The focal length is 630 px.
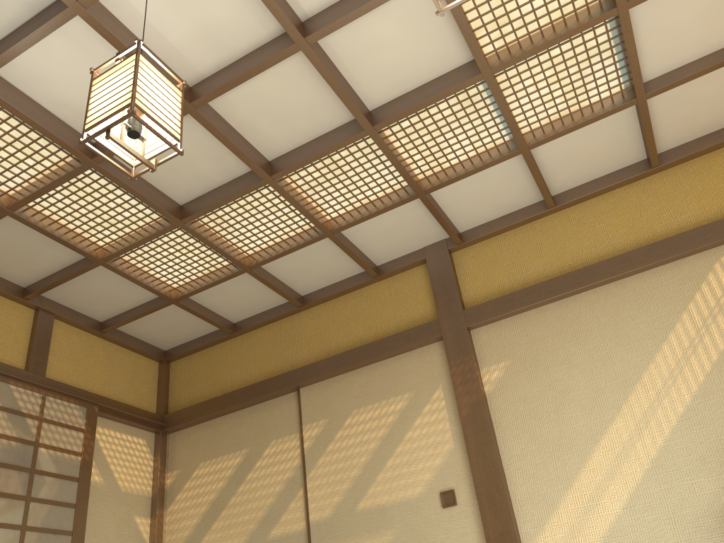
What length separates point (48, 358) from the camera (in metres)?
4.74

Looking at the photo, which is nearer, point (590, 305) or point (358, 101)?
point (358, 101)

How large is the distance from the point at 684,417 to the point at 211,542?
11.4 ft

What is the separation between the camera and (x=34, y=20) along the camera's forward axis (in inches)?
114

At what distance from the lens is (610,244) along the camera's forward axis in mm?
4249

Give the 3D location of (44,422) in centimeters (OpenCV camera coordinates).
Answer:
(-223, 106, 440)

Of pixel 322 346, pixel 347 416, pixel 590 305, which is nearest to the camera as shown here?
pixel 590 305

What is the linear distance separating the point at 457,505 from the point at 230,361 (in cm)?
239

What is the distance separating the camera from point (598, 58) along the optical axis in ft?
11.5

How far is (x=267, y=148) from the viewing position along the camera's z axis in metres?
3.83

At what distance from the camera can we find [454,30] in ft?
10.8

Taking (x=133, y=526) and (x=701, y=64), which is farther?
(x=133, y=526)

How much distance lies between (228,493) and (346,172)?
8.94ft

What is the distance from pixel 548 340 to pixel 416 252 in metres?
1.26

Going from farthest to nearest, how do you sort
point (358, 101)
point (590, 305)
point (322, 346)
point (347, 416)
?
point (322, 346)
point (347, 416)
point (590, 305)
point (358, 101)

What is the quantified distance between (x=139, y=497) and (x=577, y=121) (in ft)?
14.1

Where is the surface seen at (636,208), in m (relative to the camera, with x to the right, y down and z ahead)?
(1.87, -0.43, 4.27)

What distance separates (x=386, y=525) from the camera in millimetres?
4175

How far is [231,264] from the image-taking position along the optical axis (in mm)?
4684

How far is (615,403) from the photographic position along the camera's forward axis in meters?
3.80

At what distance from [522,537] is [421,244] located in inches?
85.7

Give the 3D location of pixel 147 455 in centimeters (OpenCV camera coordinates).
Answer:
(-180, 155, 527)

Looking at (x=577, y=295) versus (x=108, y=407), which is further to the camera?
(x=108, y=407)
